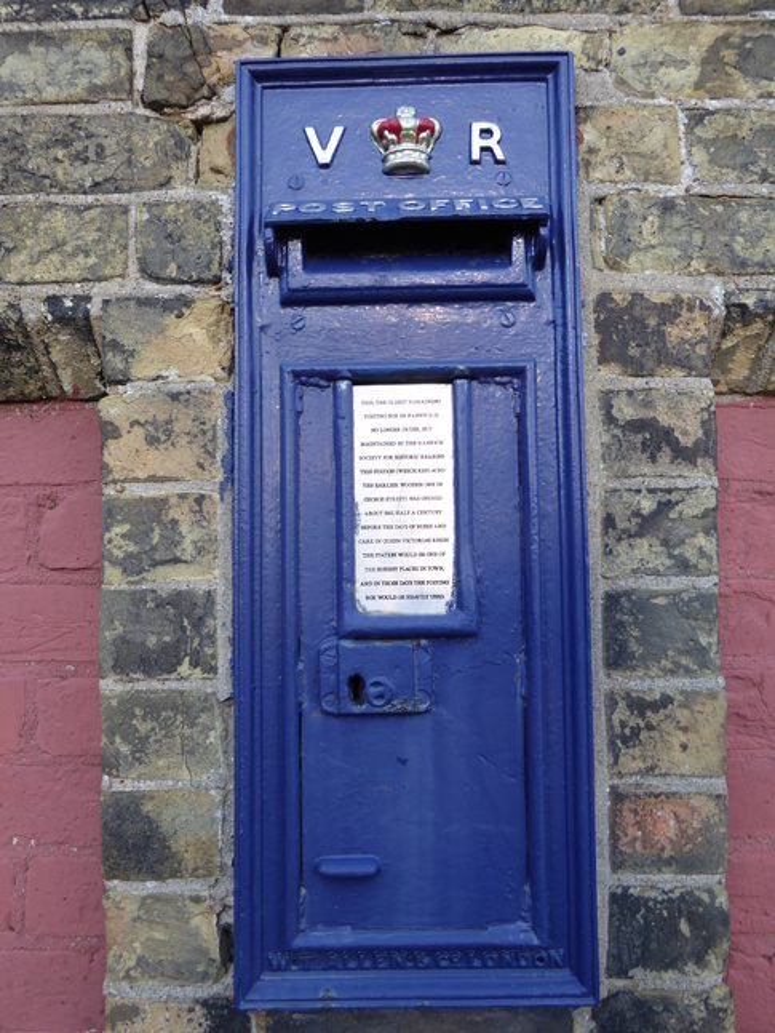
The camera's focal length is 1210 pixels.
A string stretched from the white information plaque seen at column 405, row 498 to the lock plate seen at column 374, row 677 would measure fourteen centimetres.
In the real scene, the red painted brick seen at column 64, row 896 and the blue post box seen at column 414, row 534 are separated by forty-seven centimetres, point to point.
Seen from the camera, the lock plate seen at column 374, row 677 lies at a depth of ninety-one centimetres.
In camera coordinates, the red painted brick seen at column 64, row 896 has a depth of one hundred seven centimetres.
